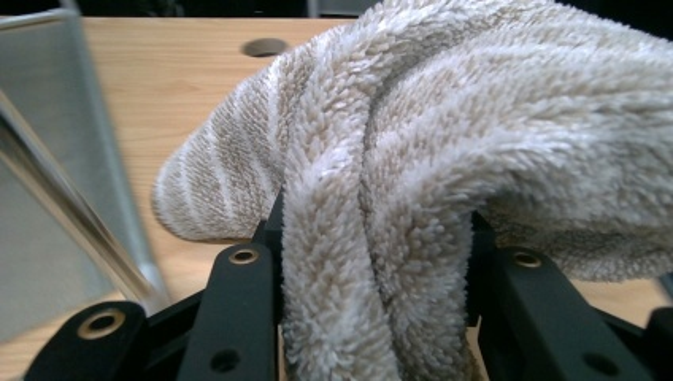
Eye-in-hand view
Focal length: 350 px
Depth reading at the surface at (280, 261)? Somewhere near 0.077 m.
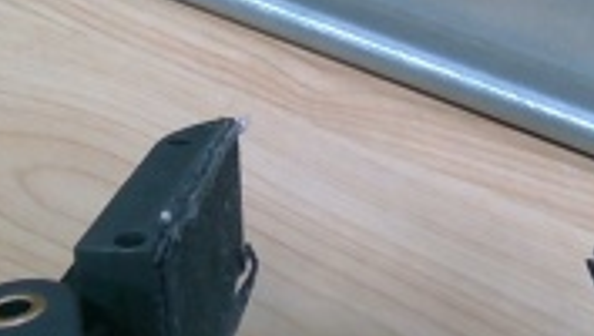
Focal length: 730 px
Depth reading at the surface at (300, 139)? Somewhere near 0.176 m.
